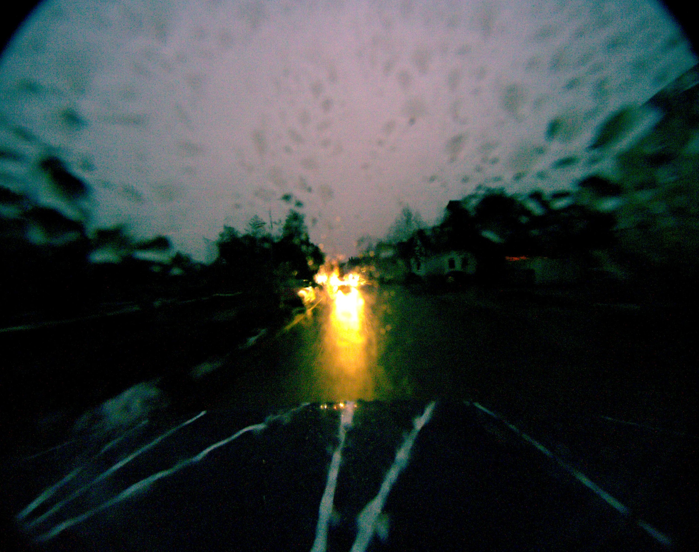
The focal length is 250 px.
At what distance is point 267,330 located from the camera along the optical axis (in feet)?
24.2

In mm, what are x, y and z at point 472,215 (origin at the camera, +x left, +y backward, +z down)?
(-10425, -21001, -5398)

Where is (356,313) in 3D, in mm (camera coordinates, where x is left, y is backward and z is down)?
(-248, -11163, 1563)

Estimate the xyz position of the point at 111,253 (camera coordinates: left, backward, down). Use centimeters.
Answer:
(1688, -1729, -177)

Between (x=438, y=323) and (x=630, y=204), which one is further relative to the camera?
(x=630, y=204)

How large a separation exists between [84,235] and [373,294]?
18.0 metres

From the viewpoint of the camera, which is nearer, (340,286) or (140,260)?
(140,260)

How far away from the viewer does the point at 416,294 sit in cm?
2127

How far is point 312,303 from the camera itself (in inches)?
615

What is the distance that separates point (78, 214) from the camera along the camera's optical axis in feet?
22.1

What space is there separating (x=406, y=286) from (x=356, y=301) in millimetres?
17236

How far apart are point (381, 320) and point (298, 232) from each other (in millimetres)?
37005

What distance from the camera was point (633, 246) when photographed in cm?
1305

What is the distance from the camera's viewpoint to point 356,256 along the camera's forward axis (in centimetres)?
7595

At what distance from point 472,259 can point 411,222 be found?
8686 millimetres

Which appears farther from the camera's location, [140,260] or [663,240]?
[140,260]

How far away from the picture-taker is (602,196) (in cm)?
2035

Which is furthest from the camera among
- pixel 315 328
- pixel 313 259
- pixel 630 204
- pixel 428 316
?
pixel 313 259

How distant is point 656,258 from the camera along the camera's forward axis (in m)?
12.4

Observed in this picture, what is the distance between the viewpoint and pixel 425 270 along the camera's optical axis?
4347 centimetres

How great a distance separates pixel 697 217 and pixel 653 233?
1.74 metres

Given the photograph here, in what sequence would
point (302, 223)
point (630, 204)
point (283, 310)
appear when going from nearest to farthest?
point (283, 310) < point (630, 204) < point (302, 223)

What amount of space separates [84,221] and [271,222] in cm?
1406
